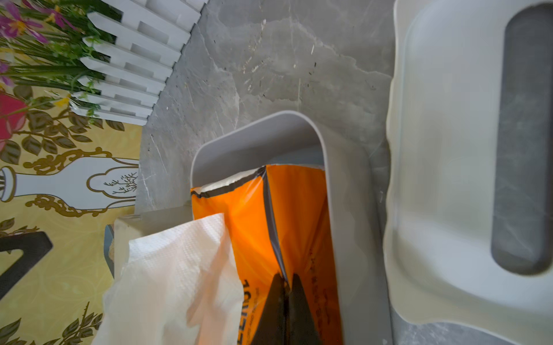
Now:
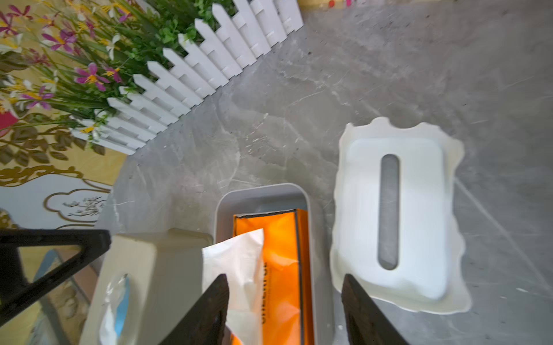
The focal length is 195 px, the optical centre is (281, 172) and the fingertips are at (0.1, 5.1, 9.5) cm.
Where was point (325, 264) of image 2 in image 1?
[375, 260]
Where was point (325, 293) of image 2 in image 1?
[379, 316]
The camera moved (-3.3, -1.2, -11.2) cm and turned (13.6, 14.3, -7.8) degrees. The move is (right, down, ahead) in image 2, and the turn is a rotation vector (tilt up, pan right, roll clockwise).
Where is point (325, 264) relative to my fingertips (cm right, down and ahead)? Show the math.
Match in image 1: (375, 260)
Lens distortion: small
Without the rotation = (375, 260) rotated by (-13.6, -14.3, 7.8) degrees = (313, 323)
Parallax in y = 323 − 264 = 59 px
Pixels from centre = 323 − 172 = 151 px
Depth = (focal length × move down − pixels from centre × move ahead) / parallax = (195 × (-1.2) − 151 × (-11.2)) / 59 = (-234 − (-1691.2)) / 59 = 1457.2 / 59 = 24.7 cm
Right of the camera ≈ 5.5 cm
Down from the camera ≈ 10.9 cm
Offset = (right, down, depth) − fingertips = (5.5, 10.9, 24.7) − (0.1, 5.1, 9.5) = (5.4, 5.8, 15.2) cm
Between the fingers? no
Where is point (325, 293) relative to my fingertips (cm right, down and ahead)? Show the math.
Match in image 1: (379, 316)
Lens distortion: small
Without the rotation = (379, 316) rotated by (-13.6, -14.3, 7.8) degrees = (314, 397)
Parallax in y = 397 − 293 = 104 px
Pixels from centre = 397 − 172 = 225 px
Depth = (focal length × move down − pixels from centre × move ahead) / parallax = (195 × (-1.2) − 225 × (-11.2)) / 104 = (-234 − (-2520)) / 104 = 2286 / 104 = 22.0 cm
Right of the camera ≈ 4.9 cm
Down from the camera ≈ 12.8 cm
Offset = (right, down, depth) − fingertips = (4.9, 12.8, 22.0) − (0.1, 5.1, 9.5) = (4.8, 7.7, 12.5) cm
Between the fingers? no
